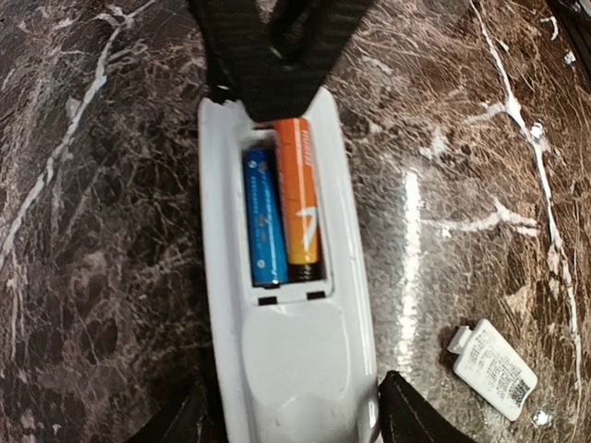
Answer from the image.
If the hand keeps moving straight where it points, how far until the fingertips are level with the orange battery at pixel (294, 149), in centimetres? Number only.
2.8
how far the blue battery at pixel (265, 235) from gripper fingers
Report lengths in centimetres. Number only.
5.1
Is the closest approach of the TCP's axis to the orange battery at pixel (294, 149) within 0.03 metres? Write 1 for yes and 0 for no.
0
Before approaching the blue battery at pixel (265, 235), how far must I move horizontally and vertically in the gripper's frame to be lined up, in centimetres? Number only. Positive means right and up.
[-0.9, 4.7]
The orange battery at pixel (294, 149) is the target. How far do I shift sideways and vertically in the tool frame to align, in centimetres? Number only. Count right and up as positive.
[-0.1, 7.0]
